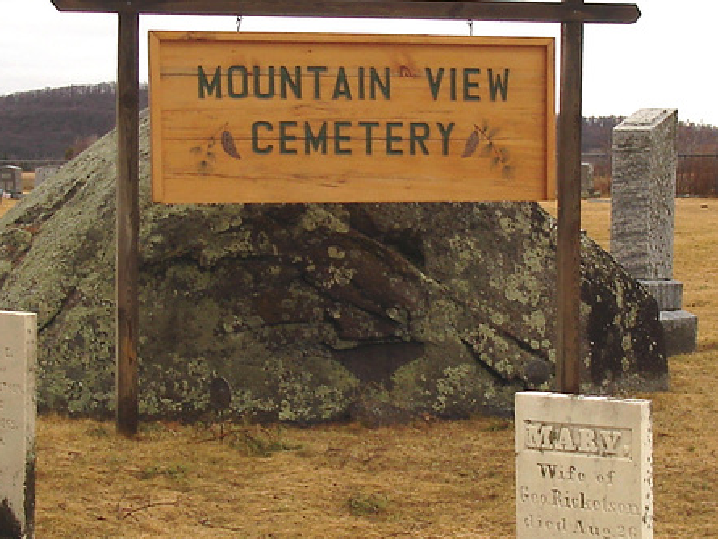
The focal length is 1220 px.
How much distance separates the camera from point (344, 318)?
752cm

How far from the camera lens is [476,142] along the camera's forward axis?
23.3 feet

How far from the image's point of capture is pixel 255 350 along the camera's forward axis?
744 cm

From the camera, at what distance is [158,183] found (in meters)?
6.86

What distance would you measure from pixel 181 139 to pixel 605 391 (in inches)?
134

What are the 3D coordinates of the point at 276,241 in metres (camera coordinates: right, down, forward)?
(-0.51, -0.18, 7.62)

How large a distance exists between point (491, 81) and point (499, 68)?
3.6 inches

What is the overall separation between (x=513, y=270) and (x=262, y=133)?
210 centimetres

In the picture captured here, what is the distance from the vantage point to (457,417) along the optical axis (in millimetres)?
7541

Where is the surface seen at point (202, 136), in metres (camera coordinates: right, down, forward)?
(-0.89, -0.76, 6.92)

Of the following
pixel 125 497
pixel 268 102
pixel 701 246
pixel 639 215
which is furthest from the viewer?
pixel 701 246

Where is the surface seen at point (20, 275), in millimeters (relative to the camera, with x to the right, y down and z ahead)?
(-2252, 38, 8104)

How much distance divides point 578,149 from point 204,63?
7.29 ft

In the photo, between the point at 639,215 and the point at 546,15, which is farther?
the point at 639,215

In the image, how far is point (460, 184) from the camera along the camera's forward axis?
7076 millimetres

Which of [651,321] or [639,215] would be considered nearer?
[651,321]

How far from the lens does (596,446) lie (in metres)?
3.55

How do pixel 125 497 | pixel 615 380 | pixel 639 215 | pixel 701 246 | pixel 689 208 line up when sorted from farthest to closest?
pixel 689 208 → pixel 701 246 → pixel 639 215 → pixel 615 380 → pixel 125 497

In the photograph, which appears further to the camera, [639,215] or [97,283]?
[639,215]

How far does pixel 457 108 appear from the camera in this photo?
709 centimetres

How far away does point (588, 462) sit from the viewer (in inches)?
140

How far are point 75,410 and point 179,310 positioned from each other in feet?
2.84

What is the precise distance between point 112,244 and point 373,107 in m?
2.02
